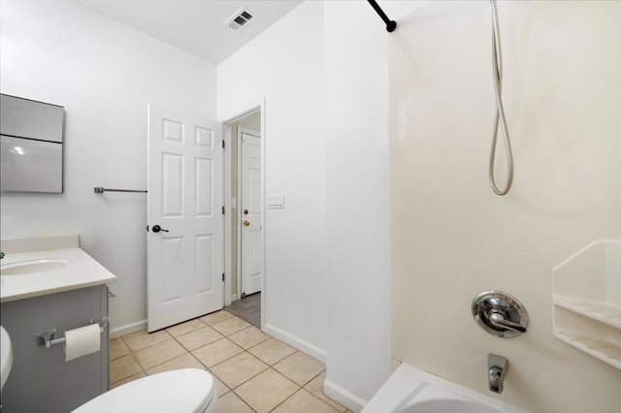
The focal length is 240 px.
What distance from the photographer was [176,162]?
71.1 inches

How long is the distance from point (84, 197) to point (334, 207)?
3.27 ft

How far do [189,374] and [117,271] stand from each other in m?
0.43

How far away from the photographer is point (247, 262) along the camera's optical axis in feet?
9.49

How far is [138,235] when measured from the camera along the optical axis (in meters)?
1.05

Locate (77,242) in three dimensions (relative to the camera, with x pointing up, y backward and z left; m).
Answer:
(-0.09, -0.56, 0.55)

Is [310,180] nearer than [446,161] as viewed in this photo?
No

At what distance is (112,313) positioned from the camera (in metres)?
0.76

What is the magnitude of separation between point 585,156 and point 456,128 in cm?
33

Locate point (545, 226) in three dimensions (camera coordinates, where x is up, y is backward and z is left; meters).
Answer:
(-0.06, -0.68, -0.67)

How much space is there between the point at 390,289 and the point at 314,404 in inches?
31.9

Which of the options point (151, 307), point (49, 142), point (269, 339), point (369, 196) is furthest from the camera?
point (269, 339)

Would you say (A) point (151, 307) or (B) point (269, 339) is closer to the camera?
(A) point (151, 307)

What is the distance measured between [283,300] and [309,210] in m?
0.77

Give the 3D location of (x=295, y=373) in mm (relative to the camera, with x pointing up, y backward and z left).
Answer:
(-1075, -1533, 97)

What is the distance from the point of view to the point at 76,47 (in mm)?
670

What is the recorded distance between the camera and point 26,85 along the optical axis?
49 centimetres

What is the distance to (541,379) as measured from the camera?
684 mm

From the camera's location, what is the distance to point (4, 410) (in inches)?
14.5

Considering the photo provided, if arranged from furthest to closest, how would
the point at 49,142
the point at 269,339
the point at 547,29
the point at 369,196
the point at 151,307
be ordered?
the point at 269,339
the point at 151,307
the point at 369,196
the point at 547,29
the point at 49,142

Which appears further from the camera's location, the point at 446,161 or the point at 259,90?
the point at 259,90

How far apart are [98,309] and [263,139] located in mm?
1789

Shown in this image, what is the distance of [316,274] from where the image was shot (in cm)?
173
